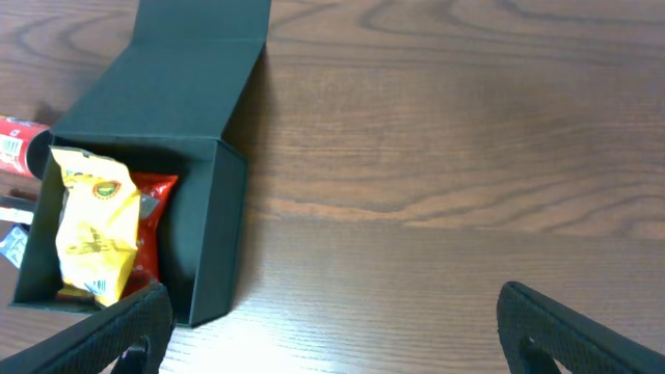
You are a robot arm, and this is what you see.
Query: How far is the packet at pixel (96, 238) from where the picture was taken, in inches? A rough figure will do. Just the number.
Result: 14
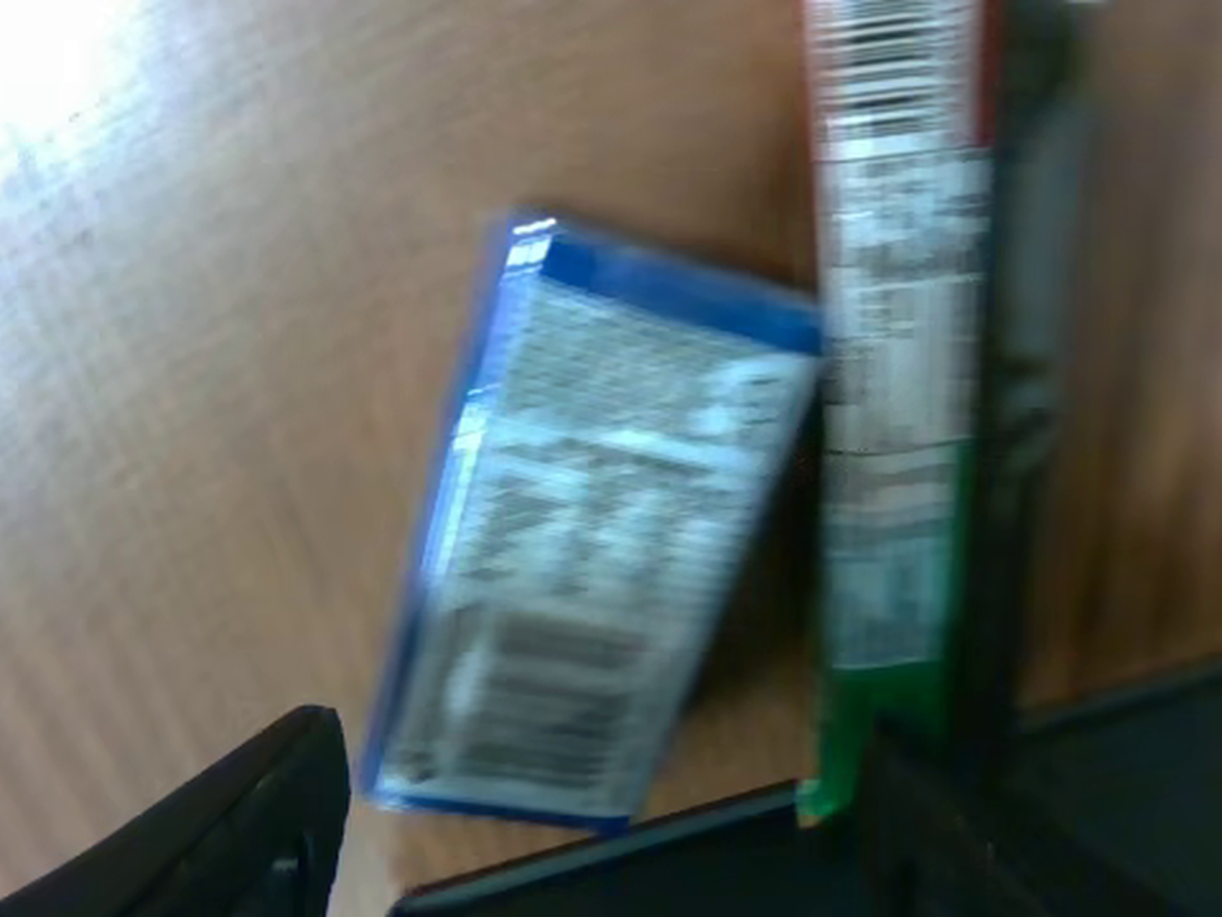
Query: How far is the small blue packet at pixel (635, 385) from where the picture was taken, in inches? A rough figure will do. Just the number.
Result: 4
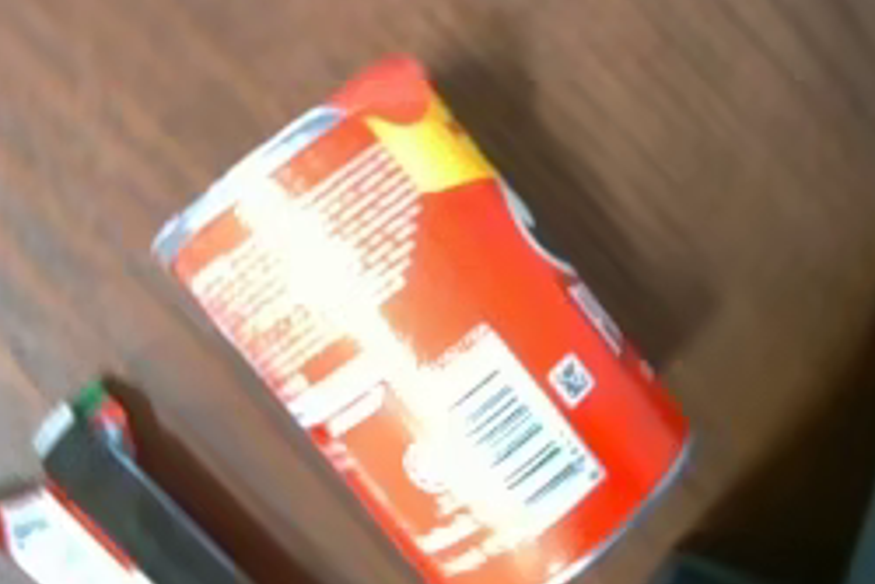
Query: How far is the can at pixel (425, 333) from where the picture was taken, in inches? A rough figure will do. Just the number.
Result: 9
